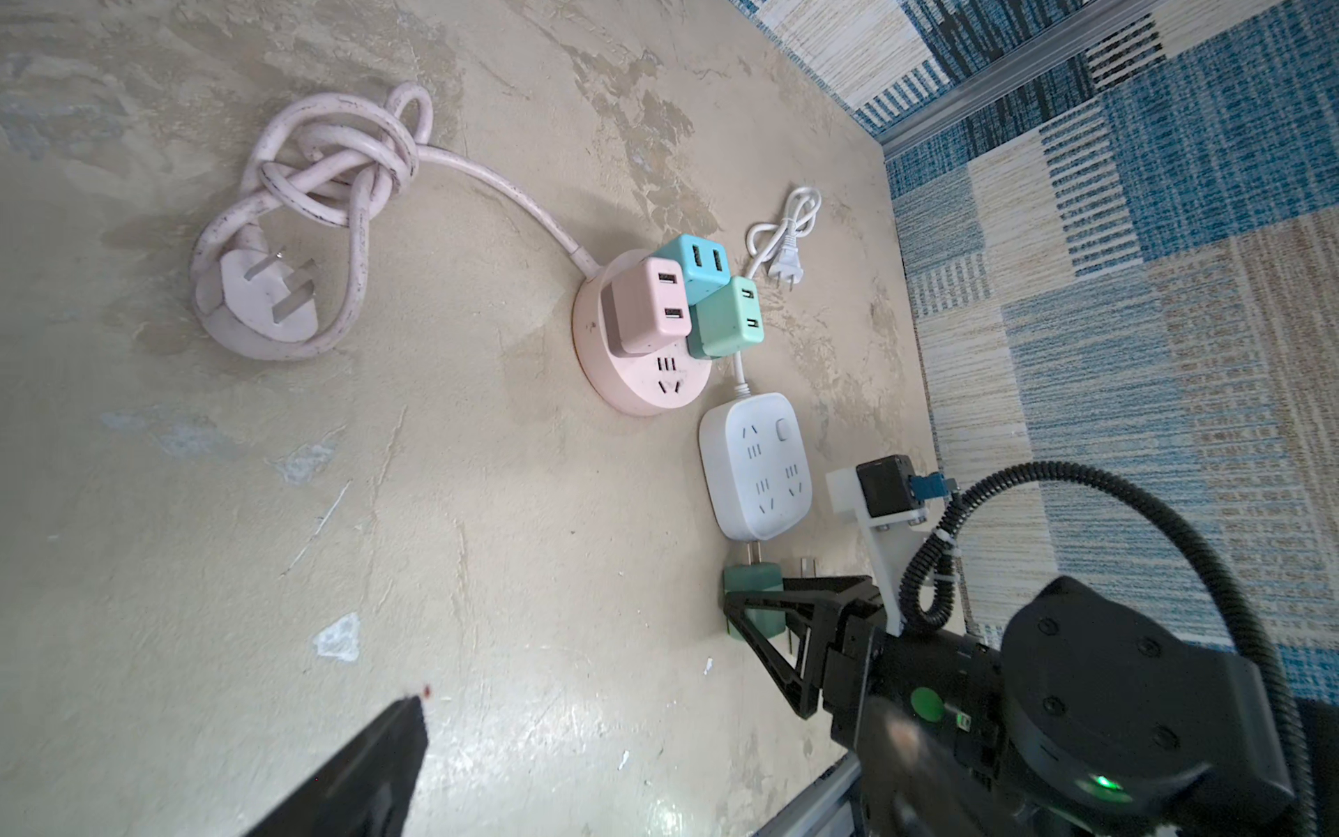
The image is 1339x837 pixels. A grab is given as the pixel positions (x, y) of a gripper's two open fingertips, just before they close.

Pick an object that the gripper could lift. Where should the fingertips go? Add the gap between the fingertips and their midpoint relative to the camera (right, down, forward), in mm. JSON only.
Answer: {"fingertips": [[188, 197], [386, 285]], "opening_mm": 70, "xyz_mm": [-145, -63, 197]}

